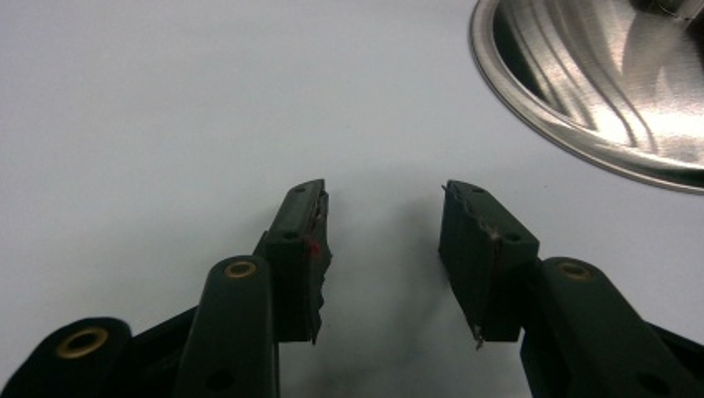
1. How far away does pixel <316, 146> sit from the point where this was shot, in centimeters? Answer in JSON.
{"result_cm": 13.3}
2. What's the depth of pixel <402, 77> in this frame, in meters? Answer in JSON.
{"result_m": 0.150}
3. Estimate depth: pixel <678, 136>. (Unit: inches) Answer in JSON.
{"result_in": 5.0}
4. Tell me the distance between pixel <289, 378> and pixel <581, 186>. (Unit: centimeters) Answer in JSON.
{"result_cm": 11.0}
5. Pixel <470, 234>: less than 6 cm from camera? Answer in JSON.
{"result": false}
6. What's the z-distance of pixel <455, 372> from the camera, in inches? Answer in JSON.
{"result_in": 3.7}
